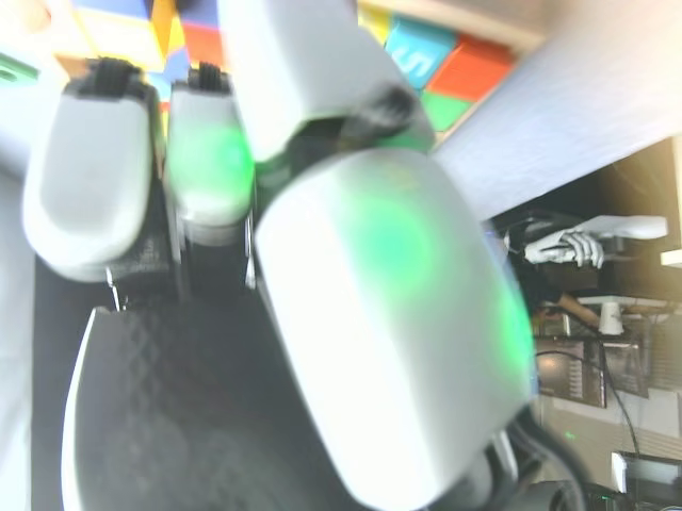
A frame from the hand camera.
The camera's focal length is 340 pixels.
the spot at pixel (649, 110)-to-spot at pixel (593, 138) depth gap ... 4.5 centimeters
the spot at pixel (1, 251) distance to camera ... 37.8 centimeters
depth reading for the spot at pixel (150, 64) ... 16.9 centimeters
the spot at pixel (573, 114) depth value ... 25.4 centimeters
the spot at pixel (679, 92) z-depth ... 21.7 centimeters
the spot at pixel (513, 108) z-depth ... 25.3 centimeters
